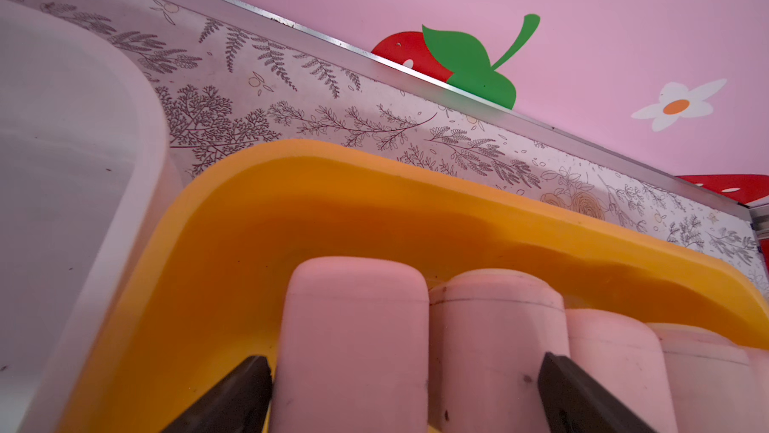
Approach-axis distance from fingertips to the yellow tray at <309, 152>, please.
The along-axis distance from the fingertips to the yellow tray at <309, 152> works out to 5.9 centimeters.
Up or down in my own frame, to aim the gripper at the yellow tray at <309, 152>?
To aim directly at the yellow tray at <309, 152>, the end effector must shift, in its own frame, up.
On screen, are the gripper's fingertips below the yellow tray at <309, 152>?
Yes.
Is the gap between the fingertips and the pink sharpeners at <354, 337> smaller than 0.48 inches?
No
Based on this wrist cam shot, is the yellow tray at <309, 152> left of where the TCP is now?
Yes
